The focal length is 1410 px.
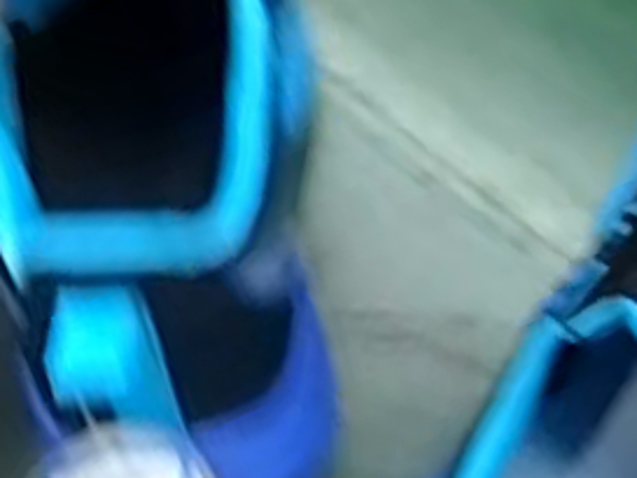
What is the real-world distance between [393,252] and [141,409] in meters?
0.185

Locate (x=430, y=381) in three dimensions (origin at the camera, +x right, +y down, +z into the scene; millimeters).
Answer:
(39, 50, 490)

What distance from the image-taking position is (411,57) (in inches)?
21.55

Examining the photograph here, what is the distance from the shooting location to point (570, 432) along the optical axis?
18.25 inches

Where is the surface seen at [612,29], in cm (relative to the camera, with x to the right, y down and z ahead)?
(11.3, -8.1, 53.5)

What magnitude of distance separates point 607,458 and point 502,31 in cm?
17.6

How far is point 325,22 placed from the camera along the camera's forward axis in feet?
1.820

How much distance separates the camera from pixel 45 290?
306 mm

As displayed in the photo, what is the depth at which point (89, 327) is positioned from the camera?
11.93 inches

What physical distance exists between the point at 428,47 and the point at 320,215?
0.275ft

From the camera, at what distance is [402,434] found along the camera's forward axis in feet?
1.588

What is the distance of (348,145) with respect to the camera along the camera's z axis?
52.3 cm

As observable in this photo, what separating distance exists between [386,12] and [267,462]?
0.786ft

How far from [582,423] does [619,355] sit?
26 millimetres

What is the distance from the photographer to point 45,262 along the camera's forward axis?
0.304 meters

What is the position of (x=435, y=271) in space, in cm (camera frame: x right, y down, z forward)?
(4.2, 1.2, 50.4)

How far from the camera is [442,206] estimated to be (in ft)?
1.685
